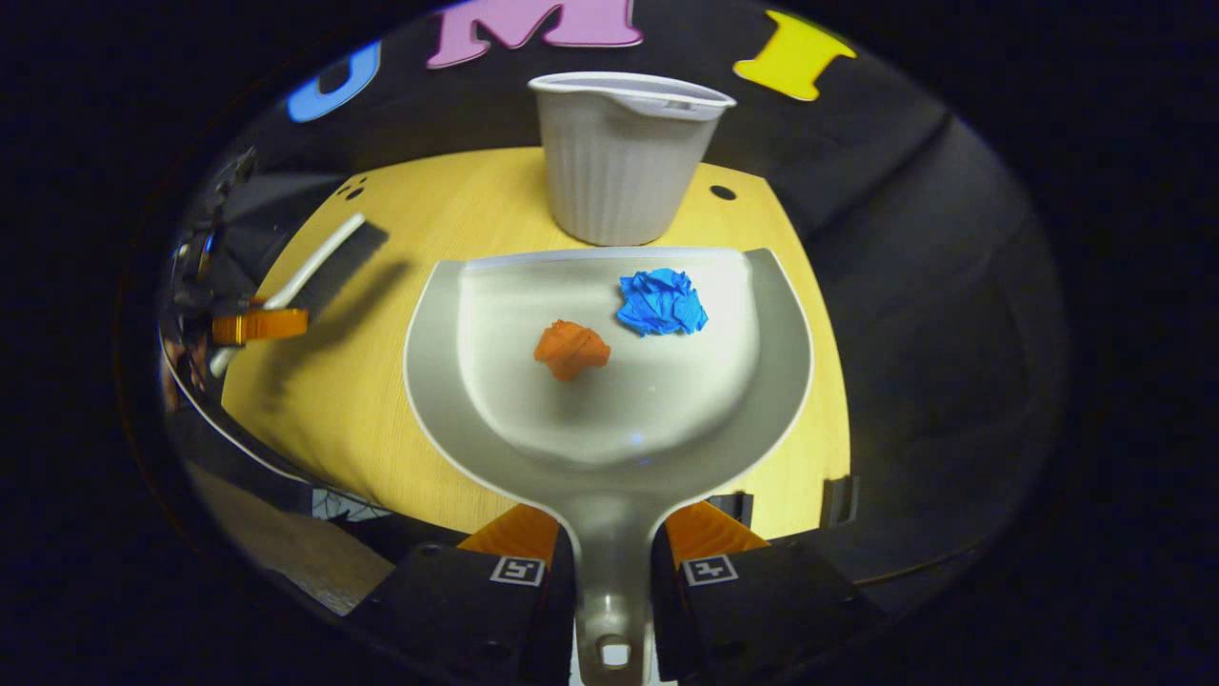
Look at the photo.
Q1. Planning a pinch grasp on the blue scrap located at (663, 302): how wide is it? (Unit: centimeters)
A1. 4.7cm.

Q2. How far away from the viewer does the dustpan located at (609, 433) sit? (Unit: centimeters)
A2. 16.1cm.

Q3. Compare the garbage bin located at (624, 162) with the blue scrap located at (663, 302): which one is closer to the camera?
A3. The blue scrap.

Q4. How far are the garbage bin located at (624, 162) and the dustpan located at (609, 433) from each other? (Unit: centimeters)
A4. 26.4cm.

